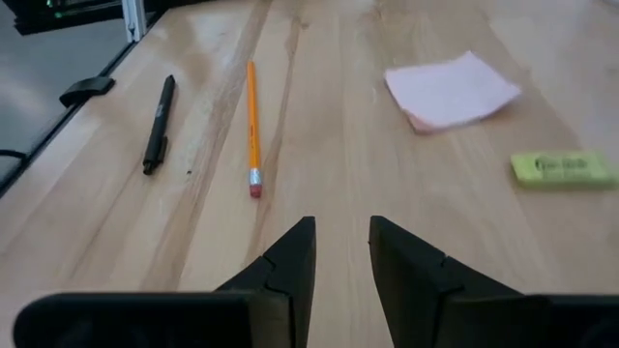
Q1. Taking rightward in the camera view as positive, is the sideways position of the yellow eraser minus that of the gripper positive or negative?
a: negative
b: positive
A1. b

Q2. Compared with the spot now at the image centre, does the yellow eraser slip out of the picture earlier or later when the camera turns left?
a: earlier
b: later
A2. a

